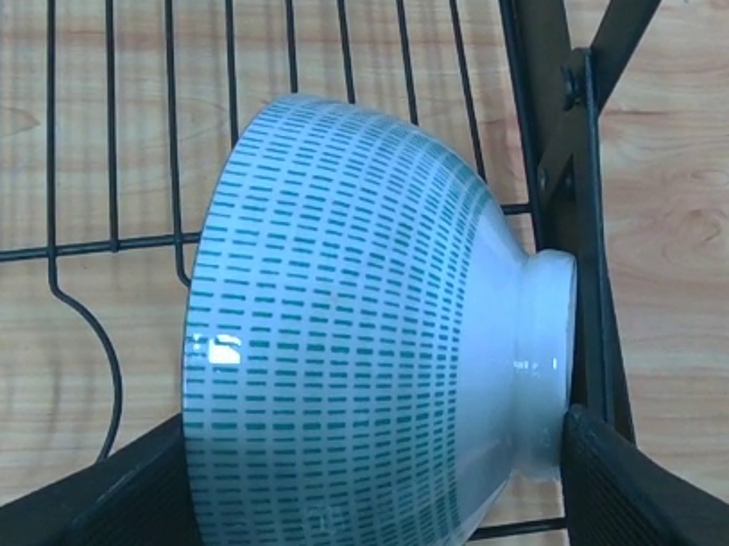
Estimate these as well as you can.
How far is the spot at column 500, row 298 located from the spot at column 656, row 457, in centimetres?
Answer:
Approximately 12.2 cm.
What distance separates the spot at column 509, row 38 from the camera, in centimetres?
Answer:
Maybe 24.9 cm.
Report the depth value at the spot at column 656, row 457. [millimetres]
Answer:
It's about 225 mm away.
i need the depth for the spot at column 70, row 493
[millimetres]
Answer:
It's roughly 100 mm from the lens.
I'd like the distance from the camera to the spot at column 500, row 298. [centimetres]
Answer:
Depth: 13.5 cm.
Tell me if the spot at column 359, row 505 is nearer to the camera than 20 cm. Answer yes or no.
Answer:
yes
